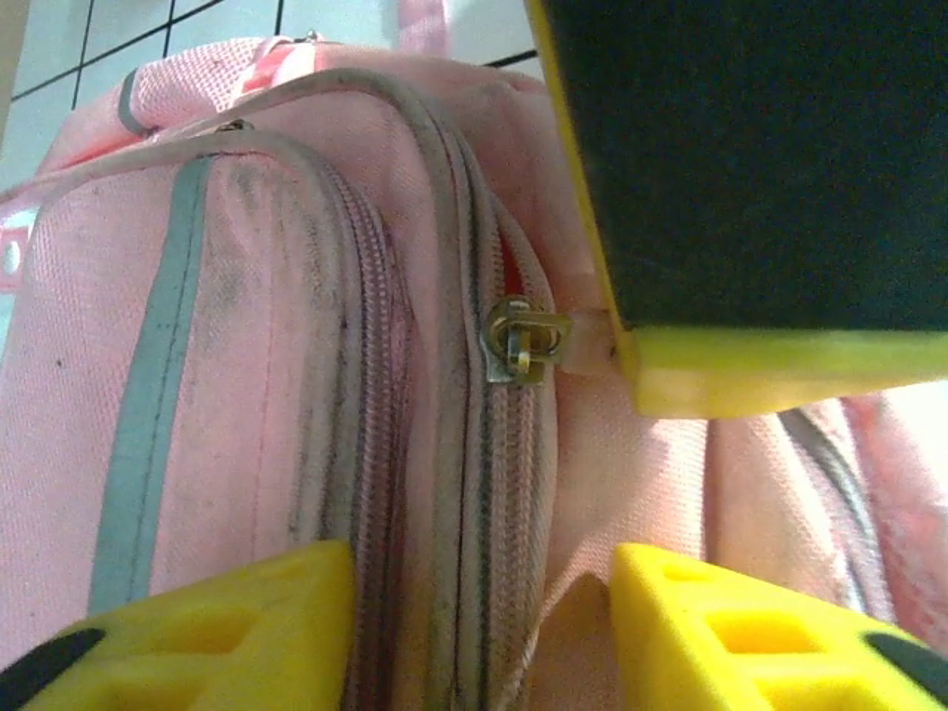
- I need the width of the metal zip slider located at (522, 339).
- about 0.012 meters
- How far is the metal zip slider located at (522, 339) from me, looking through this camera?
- about 0.081 meters
